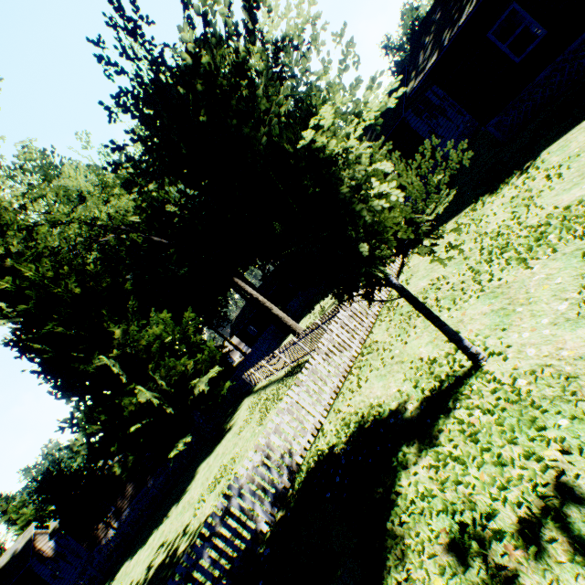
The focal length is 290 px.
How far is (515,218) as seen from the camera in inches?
276

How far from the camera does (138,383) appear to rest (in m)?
17.6

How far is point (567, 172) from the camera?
6.67 meters

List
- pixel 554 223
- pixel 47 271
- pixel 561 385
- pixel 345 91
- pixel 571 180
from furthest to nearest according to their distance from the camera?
pixel 47 271 → pixel 571 180 → pixel 554 223 → pixel 561 385 → pixel 345 91

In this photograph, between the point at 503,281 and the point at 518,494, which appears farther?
the point at 503,281

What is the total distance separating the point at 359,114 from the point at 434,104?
22.2 metres

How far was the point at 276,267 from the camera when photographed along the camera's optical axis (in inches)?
186

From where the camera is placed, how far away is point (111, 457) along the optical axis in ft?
60.9

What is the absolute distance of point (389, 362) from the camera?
7.31m

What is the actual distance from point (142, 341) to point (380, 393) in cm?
1531

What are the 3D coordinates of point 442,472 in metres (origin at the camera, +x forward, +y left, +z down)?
(3.91, -2.01, 2.40)

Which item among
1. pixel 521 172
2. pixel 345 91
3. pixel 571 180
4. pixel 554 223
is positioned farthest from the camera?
pixel 521 172

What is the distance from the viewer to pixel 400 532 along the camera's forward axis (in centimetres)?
380

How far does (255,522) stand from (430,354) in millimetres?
5240

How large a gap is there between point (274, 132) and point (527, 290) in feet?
16.4

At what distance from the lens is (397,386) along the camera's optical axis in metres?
6.28

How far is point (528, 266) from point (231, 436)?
16464 millimetres

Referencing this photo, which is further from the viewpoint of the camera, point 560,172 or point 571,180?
point 560,172

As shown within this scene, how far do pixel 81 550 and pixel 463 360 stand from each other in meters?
42.1

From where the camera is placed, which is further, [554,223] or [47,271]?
[47,271]

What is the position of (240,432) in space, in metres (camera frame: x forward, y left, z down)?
(15.58, 2.75, 7.47)

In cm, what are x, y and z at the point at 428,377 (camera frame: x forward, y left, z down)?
(552, -256, 160)

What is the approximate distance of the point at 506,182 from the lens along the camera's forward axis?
9094 mm
